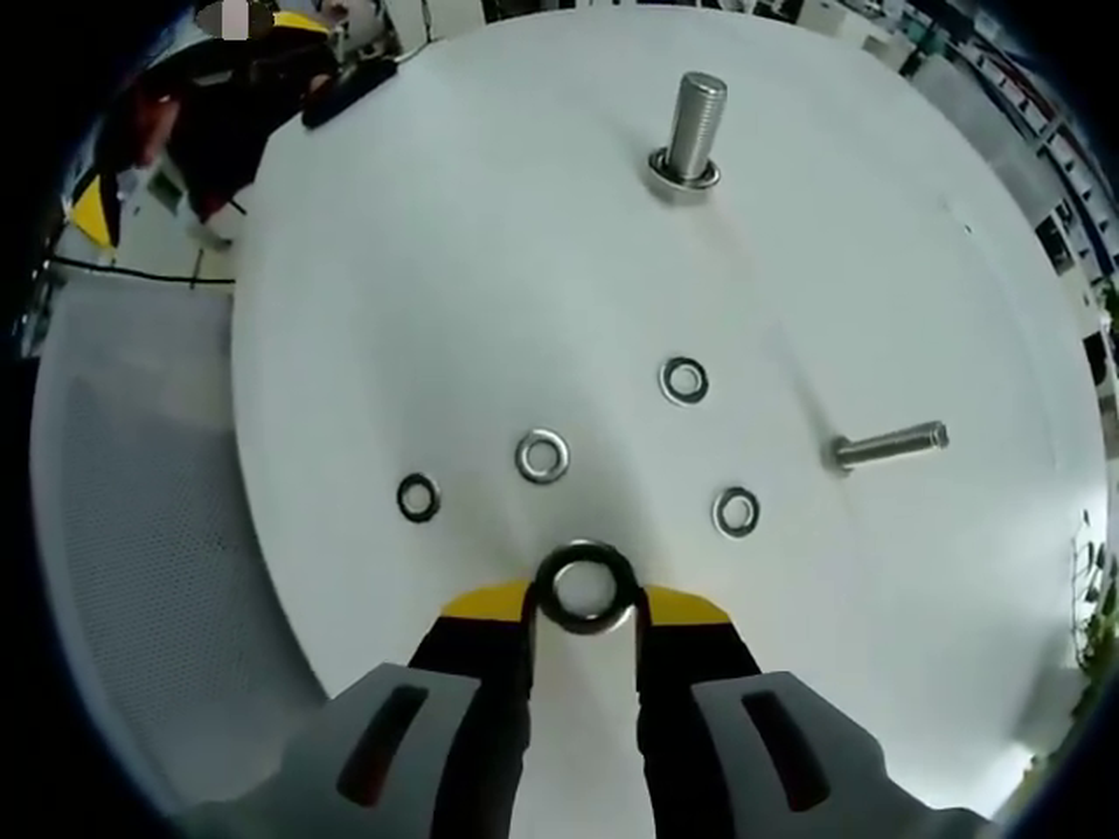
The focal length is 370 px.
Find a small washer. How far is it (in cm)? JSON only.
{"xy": [546, 437], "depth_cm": 13.4}
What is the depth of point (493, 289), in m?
0.146
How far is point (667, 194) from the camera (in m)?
0.153
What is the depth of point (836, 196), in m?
0.154
